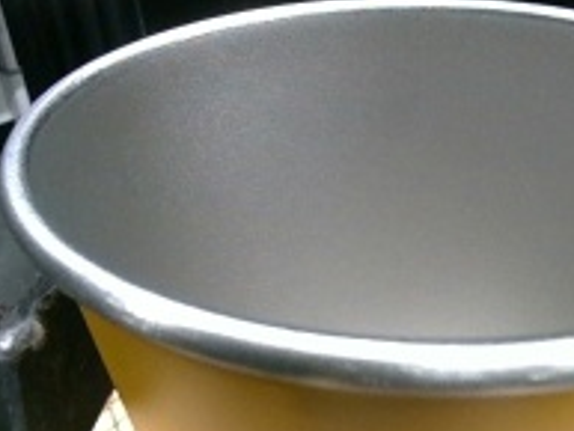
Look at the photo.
1. So how far away from us is the cup at pixel (x=429, y=197) in this picture (cm)? Digits only.
9.8
2. Along the viewing direction, how far away is point (x=4, y=108) (cm)? Digits only.
202.4
3. From where this photo was taken, how far away is point (x=516, y=283) (cm)? Digits only.
9.7
4. Not the pixel distance, the real one: how far is point (x=557, y=31) from the cup at pixel (x=429, y=197) (cm)? Digits only.
3.1
5. Tell me the distance from the camera to point (x=429, y=69). In cm, please. Digits only.
9.0
6. point (x=557, y=31) or point (x=382, y=233) nearer to camera
point (x=557, y=31)
7. Determine the distance from point (x=429, y=69) to point (x=516, y=283). In cm, please. Digits only.
3.5
8. Given 3.6cm, is point (x=200, y=78) nearer the camera than that?
No.
